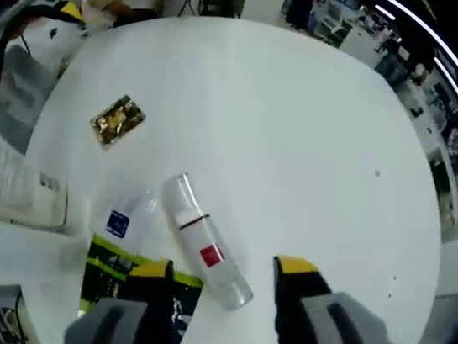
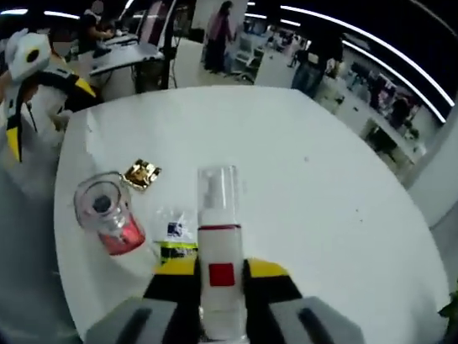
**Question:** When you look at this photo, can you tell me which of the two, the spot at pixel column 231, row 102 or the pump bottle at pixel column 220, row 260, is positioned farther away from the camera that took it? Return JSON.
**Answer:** {"value": "spot at pixel column 231, row 102"}

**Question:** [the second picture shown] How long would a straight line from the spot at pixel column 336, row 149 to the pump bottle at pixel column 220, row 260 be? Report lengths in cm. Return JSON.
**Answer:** {"value_cm": 61.0}

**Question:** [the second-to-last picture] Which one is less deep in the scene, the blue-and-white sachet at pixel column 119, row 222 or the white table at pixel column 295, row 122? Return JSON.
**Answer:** {"value": "blue-and-white sachet"}

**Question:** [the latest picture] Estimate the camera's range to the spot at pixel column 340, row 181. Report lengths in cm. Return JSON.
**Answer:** {"value_cm": 42.1}

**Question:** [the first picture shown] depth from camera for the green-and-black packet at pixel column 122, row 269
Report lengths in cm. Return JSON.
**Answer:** {"value_cm": 12.3}

